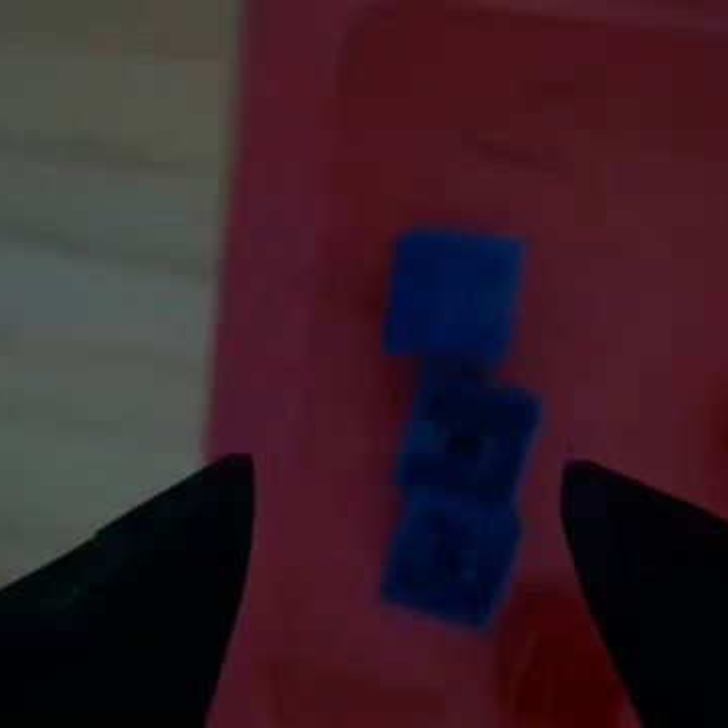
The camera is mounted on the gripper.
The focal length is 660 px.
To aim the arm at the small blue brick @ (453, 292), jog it 0.6 inches to the right and 0.6 inches up.
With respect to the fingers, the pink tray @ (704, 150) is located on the right.
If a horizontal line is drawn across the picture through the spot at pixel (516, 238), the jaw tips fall below it.
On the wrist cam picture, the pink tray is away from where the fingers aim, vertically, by 1.9 inches up.
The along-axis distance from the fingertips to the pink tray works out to 3.6 inches.
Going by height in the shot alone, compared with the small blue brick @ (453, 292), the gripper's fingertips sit lower.
